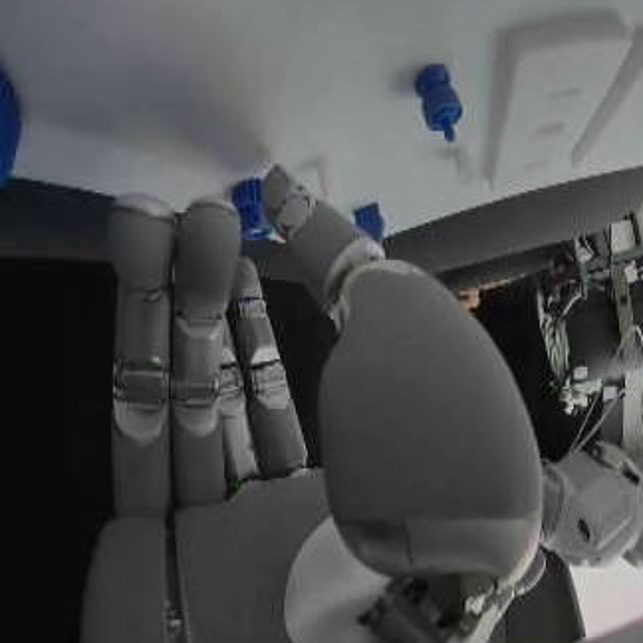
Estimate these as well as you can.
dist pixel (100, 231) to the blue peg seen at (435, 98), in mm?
about 184 millimeters

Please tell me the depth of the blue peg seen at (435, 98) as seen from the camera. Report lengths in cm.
about 7.3 centimeters

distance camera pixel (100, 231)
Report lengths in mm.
about 128 millimeters

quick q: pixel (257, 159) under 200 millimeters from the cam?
yes

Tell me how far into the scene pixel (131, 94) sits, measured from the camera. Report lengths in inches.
about 2.3 inches

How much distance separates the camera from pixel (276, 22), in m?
about 0.053 meters

